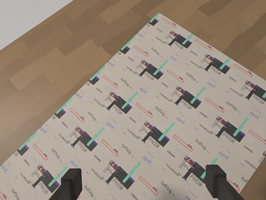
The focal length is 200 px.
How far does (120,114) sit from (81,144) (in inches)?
2.17

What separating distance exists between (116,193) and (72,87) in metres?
0.137

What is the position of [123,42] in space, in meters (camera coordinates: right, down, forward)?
(-0.012, -0.078, 0.270)

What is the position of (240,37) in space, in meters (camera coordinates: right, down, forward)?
(0.139, -0.081, 0.248)

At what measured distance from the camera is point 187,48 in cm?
25.3

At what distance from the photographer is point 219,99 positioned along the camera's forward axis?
0.225 m

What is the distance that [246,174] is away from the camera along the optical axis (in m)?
0.195

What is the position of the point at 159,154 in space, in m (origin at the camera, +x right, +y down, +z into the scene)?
(0.028, 0.059, 0.214)

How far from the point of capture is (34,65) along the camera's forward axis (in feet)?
0.908

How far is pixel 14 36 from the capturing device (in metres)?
0.300

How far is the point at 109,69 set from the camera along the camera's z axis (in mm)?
258

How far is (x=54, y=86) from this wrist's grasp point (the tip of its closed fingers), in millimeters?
171

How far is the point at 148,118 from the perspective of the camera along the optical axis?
22.9cm

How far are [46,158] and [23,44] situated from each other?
168 mm

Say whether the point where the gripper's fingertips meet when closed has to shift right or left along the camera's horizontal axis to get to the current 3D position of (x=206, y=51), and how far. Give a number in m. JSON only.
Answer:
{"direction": "right", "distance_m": 0.084}

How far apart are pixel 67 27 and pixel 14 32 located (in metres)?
0.082

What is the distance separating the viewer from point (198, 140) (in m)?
0.213

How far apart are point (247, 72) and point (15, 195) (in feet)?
0.976

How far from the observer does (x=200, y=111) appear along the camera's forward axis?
223mm

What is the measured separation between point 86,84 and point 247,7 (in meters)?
0.240
